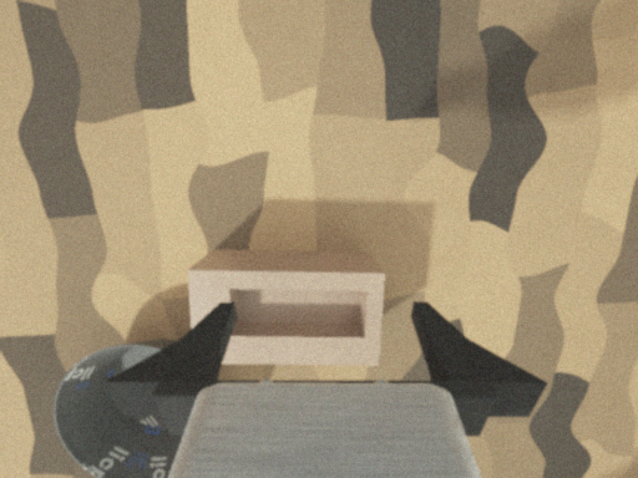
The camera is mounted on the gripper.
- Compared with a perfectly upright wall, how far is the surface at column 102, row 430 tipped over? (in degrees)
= 24
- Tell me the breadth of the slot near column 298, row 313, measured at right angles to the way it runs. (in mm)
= 36
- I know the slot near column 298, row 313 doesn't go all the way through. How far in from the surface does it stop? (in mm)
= 23
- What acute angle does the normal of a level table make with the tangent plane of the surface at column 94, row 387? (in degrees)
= 24
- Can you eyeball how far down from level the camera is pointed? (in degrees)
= 79
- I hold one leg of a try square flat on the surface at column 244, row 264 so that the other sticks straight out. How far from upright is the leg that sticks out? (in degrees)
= 89
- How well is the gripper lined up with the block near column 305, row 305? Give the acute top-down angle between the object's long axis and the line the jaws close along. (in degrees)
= 2
